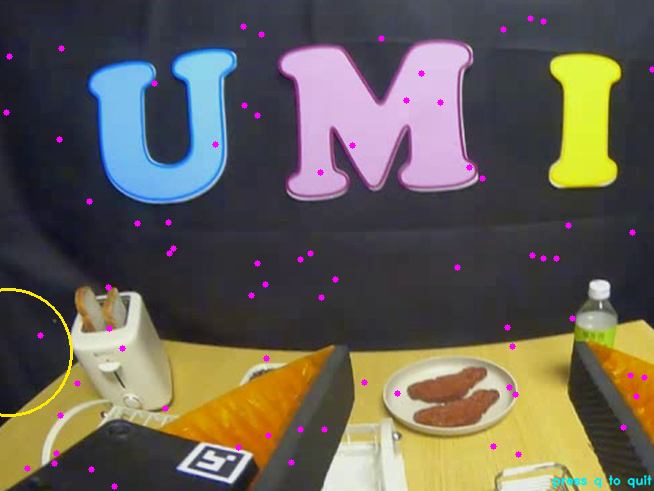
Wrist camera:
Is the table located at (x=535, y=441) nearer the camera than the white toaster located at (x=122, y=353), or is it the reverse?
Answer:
the table
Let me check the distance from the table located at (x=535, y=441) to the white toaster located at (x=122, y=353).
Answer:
about 57.5cm
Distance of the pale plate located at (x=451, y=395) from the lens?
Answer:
about 59.9cm
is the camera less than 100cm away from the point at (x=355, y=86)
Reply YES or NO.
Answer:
YES
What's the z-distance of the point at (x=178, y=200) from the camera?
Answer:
about 81.4cm
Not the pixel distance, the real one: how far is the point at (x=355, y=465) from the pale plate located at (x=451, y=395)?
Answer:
about 19.4cm
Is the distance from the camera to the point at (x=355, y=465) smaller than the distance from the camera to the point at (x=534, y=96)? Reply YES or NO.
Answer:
YES
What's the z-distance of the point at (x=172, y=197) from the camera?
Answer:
about 81.3cm
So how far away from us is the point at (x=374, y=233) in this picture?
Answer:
about 80.6cm
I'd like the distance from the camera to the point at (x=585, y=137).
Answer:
about 72.5cm
